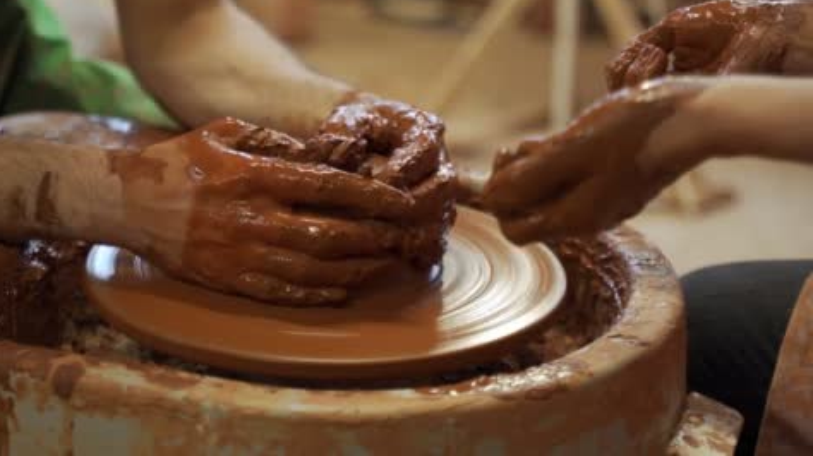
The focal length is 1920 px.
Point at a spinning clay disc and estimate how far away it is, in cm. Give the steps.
Pixel: (354, 330)
Endpoints: (110, 323), (560, 302)
Span in pixels = sqrt((560 - 110)^2 + (323 - 302)^2) = 450 px
Actual span: about 28.0 cm
Depth = focal length * actual span / span in pixels = 1920 * 28.0 / 450 = 119.5 cm
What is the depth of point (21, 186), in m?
1.256
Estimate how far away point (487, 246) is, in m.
1.296
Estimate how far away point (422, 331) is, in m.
1.187
